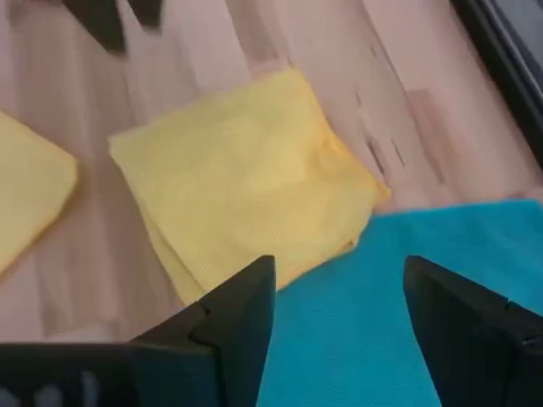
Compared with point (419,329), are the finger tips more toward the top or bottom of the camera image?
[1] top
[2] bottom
[1] top
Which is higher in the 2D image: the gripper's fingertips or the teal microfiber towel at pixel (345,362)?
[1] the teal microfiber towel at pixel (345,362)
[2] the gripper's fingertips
[2] the gripper's fingertips
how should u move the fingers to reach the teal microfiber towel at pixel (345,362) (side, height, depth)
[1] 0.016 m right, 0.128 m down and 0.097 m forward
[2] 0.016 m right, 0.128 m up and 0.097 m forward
[1] 0.016 m right, 0.128 m down and 0.097 m forward
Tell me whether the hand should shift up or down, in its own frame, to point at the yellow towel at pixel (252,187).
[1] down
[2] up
[1] down
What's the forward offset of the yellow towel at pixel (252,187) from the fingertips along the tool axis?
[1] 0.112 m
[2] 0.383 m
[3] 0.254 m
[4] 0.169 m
[4] 0.169 m
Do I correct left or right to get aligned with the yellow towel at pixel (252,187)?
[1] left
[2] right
[1] left
